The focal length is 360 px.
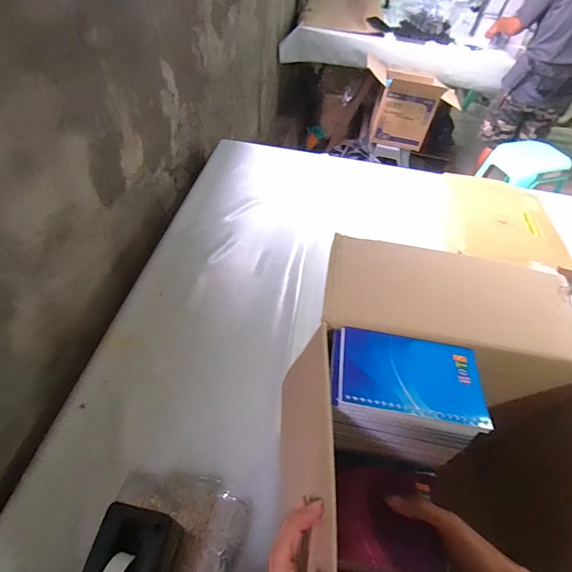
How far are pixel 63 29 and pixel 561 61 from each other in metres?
1.994

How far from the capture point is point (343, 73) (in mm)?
2113

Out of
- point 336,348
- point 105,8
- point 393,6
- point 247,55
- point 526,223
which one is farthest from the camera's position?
point 393,6

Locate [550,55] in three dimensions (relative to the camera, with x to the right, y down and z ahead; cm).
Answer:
(117.5, -102.6, 159.5)

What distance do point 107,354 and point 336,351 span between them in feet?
1.435

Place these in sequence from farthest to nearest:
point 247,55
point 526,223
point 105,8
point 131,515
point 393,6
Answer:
point 393,6
point 247,55
point 526,223
point 105,8
point 131,515

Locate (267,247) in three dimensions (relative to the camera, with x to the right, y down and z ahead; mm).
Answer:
(-42, -87, 817)

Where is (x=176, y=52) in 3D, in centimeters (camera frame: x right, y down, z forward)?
(-27.9, -59.5, 91.3)

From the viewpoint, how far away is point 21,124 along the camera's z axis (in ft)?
1.660

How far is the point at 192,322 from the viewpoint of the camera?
26.79 inches

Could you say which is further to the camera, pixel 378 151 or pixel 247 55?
pixel 378 151

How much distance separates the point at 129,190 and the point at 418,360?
0.699 metres

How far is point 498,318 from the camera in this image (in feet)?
1.336

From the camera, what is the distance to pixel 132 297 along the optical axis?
678mm

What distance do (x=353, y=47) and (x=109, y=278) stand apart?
1.868 meters

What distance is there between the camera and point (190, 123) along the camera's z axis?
1046mm

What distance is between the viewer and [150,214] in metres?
0.906

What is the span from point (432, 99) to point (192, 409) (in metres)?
1.827

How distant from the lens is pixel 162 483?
49.7 cm

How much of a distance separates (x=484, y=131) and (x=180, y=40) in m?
1.707

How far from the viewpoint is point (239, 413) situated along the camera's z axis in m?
0.573

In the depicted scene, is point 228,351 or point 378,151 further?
point 378,151

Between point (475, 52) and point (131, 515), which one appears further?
point (475, 52)
